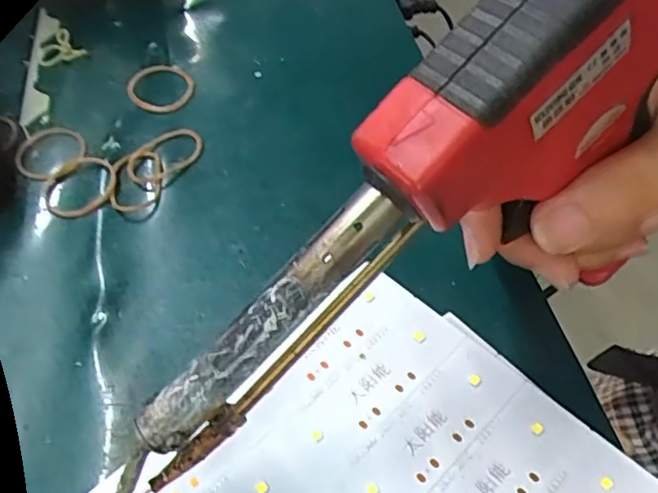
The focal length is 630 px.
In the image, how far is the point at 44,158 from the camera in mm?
282

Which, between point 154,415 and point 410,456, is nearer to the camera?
point 154,415

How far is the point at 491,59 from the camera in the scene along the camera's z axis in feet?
0.46

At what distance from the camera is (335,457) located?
186mm

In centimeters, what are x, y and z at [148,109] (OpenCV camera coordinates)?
(-8.7, -6.6, 30.0)

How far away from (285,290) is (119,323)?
101mm

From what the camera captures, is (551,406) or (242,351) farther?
(551,406)

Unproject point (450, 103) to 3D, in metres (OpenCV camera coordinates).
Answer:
(0.027, -0.032, 0.140)

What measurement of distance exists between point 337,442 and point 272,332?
56 millimetres

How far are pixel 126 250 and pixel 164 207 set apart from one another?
2.6 centimetres

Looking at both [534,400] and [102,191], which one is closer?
[534,400]

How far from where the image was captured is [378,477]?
0.597ft

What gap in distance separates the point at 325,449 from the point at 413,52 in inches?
10.56

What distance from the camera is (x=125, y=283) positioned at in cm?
23.7

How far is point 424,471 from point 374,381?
0.104 feet

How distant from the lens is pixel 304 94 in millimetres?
317

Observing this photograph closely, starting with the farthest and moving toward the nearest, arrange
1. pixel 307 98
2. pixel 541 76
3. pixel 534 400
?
pixel 307 98 → pixel 534 400 → pixel 541 76

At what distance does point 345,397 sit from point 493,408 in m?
0.05

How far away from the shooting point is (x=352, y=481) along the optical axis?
0.596 feet

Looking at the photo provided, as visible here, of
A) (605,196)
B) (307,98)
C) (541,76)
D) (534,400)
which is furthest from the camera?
(307,98)

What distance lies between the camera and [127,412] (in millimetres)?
204

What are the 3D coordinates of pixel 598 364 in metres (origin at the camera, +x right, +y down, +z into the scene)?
(0.136, 0.060, 0.316)

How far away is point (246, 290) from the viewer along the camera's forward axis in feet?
0.78
